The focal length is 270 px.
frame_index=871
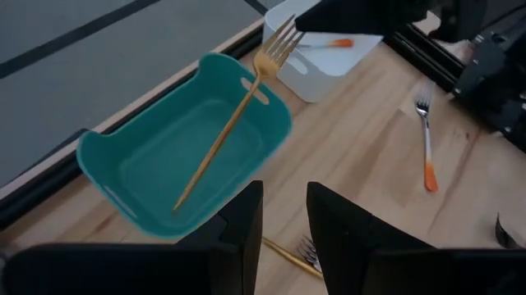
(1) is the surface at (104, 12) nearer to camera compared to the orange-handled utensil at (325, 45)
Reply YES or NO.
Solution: NO.
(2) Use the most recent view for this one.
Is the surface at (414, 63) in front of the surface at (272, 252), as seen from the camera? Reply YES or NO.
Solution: NO.
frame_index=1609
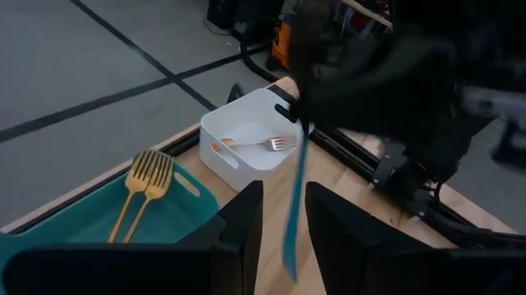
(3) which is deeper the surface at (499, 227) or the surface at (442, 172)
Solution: The surface at (499, 227).
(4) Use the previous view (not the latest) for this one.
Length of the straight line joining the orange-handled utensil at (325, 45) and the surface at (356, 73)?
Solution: Approximately 0.074 m.
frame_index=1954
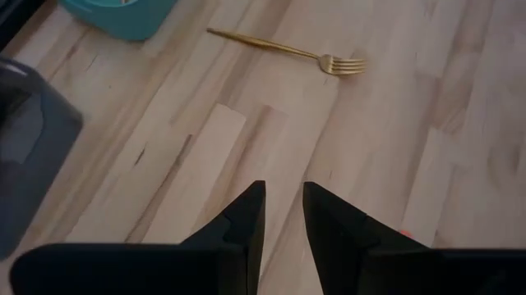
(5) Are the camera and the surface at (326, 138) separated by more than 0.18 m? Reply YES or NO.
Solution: YES.
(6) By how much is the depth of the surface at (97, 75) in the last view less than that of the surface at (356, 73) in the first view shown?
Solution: 0.152 m.
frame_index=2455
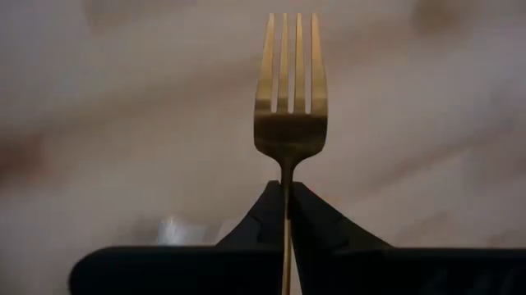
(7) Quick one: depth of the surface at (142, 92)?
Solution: Approximately 0.195 m.
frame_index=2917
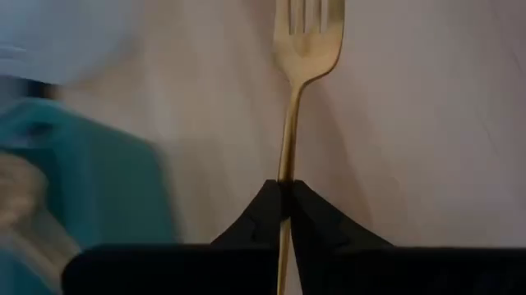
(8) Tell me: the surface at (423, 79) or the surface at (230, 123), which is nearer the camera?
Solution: The surface at (423, 79).
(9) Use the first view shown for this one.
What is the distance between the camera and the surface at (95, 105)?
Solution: Approximately 1.194 m.
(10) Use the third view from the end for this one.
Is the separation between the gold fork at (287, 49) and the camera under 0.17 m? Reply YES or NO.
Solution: NO.
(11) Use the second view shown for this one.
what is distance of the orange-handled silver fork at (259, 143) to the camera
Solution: Approximately 0.537 m.
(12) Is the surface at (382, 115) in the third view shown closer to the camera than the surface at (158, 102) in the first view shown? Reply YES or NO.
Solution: NO.
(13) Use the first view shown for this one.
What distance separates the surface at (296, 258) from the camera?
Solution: Approximately 0.324 m.
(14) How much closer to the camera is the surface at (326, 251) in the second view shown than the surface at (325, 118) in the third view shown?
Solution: 0.267 m.
